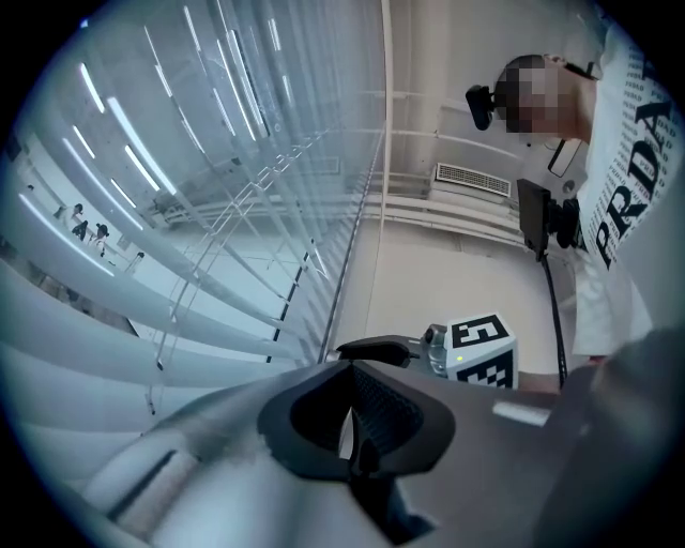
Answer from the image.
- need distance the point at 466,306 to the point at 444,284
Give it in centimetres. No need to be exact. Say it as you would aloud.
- thirty-five centimetres
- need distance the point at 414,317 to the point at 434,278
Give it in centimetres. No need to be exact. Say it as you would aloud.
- fifty-four centimetres
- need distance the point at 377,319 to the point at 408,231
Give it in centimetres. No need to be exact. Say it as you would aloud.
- one hundred twenty-nine centimetres
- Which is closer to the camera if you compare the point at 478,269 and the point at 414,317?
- the point at 414,317
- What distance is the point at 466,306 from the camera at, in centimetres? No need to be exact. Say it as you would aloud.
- one hundred fifty-one centimetres
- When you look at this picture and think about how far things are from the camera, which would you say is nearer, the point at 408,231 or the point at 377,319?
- the point at 377,319
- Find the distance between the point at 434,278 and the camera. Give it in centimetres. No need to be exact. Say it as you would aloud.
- one hundred sixty-nine centimetres
